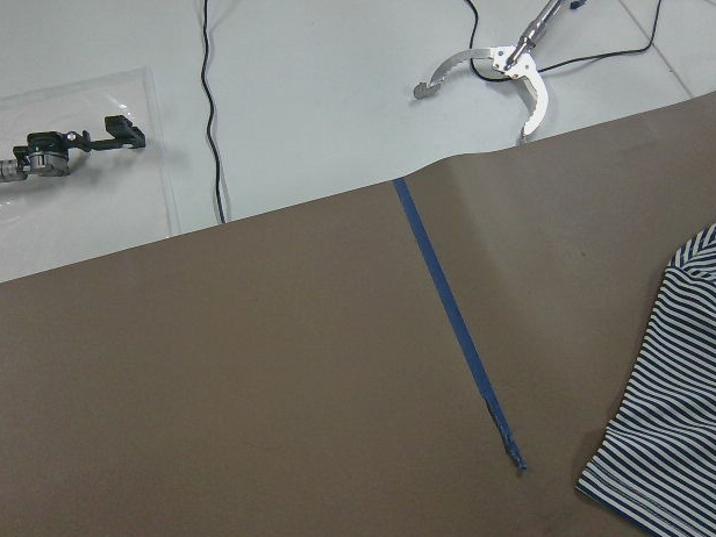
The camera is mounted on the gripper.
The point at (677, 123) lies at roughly 19.6 inches from the camera.
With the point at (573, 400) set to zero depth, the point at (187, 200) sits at 7.3 inches.
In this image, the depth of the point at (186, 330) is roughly 16.2 inches.
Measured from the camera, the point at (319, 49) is 26.4 inches away.
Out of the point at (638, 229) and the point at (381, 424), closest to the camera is the point at (381, 424).
